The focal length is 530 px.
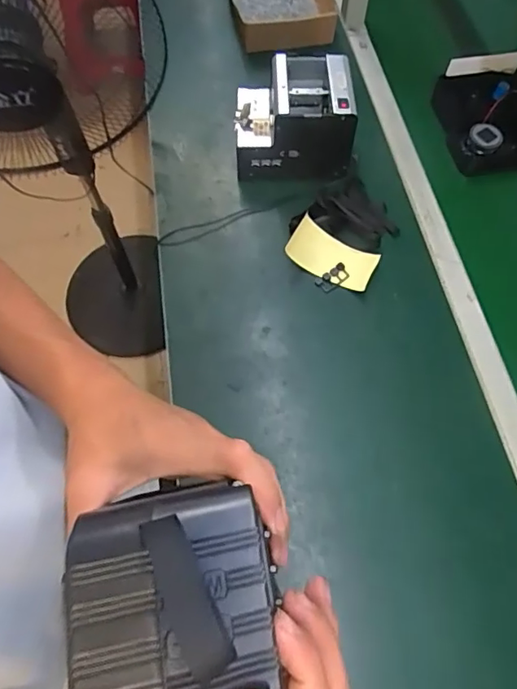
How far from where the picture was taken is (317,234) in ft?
2.484

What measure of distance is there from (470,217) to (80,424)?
2.389ft

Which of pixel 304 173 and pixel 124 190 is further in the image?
pixel 124 190

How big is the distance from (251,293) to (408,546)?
36.7 cm

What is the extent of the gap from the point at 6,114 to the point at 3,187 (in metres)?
0.971

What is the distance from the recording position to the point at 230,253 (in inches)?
30.62

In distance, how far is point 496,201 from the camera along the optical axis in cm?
80.6

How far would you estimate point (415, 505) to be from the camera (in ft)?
2.186

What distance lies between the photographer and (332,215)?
30.43 inches

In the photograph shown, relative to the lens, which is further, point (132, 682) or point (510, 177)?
point (510, 177)

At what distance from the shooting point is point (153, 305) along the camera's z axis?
164.1 centimetres

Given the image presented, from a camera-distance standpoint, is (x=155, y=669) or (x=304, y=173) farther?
(x=304, y=173)

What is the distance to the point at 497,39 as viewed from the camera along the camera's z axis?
40.10 inches

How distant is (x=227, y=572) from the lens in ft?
0.854

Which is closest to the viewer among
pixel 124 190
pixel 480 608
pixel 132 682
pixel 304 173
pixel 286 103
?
pixel 132 682

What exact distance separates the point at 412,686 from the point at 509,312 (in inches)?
21.03

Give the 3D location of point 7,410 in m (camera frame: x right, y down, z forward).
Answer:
(-0.165, 0.037, 0.374)

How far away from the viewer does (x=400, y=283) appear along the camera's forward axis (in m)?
0.750

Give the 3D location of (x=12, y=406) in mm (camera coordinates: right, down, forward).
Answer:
(-166, 35, 382)

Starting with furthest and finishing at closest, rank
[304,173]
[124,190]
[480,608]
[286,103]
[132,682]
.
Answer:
1. [124,190]
2. [304,173]
3. [286,103]
4. [480,608]
5. [132,682]

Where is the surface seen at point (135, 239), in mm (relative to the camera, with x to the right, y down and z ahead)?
(-375, -340, 1600)

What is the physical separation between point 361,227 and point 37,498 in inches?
22.93

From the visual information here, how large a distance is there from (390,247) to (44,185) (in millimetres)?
687
